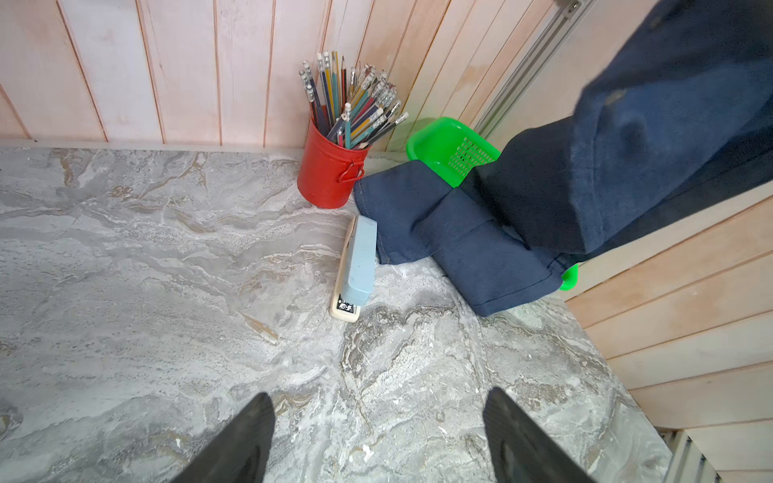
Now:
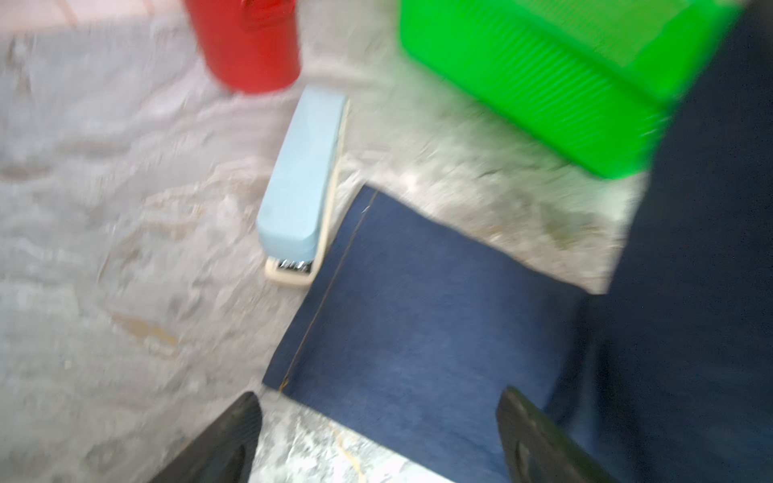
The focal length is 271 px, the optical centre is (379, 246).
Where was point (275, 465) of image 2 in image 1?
[326, 414]
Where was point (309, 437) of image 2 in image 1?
[344, 403]
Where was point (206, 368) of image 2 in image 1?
[292, 355]
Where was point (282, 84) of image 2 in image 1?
[337, 206]
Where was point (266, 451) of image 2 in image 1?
[321, 406]
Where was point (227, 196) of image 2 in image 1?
[306, 262]
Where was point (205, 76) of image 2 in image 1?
[296, 193]
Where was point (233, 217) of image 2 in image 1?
[309, 274]
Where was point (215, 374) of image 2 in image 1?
[297, 359]
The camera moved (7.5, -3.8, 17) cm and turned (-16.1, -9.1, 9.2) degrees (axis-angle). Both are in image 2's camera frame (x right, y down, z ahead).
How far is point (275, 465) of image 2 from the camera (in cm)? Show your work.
Same point in image 1: (326, 414)
Lens distortion: small, but non-square pixels can throw off triangulation
Depth ≈ 16.0 cm
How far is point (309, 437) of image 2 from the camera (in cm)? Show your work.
Same point in image 1: (344, 403)
Lens distortion: small, but non-square pixels can throw off triangulation
Depth ≈ 16.7 cm
